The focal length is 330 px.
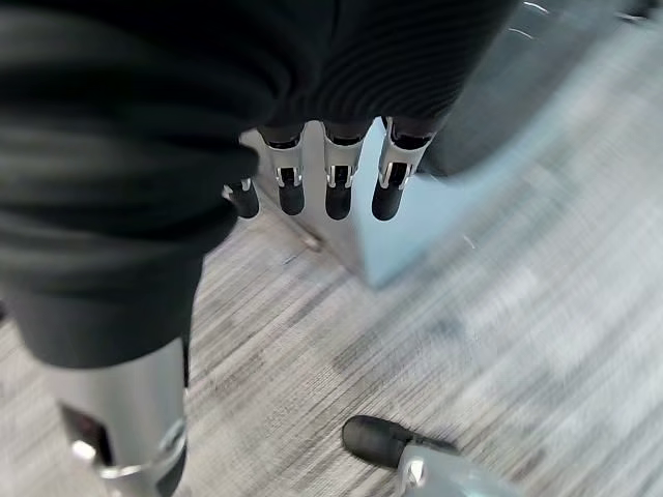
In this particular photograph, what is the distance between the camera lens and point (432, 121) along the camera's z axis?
9.5 cm

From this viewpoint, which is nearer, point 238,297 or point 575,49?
point 575,49

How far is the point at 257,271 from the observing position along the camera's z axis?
69.5cm

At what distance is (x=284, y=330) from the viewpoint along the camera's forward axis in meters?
0.651

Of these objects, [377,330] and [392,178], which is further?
[377,330]

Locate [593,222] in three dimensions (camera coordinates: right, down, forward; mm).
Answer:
(528, -81, 624)

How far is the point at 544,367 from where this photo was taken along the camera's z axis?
0.569 m

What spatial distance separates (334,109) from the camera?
3.14 inches

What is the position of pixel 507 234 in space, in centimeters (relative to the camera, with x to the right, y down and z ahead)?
(37.2, -5.9, 63.9)

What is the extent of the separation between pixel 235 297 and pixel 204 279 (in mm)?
86

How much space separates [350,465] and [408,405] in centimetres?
14.4

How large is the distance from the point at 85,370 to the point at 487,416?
65.2 centimetres

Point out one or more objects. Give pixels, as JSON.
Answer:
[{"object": "pale blue machine", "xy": [435, 206]}]

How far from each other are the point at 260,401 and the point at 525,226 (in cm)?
61.3

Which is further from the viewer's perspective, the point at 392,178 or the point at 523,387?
the point at 523,387

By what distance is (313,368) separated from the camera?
0.623m

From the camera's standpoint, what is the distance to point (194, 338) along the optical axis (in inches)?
26.70

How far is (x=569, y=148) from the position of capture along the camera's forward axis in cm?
66.7
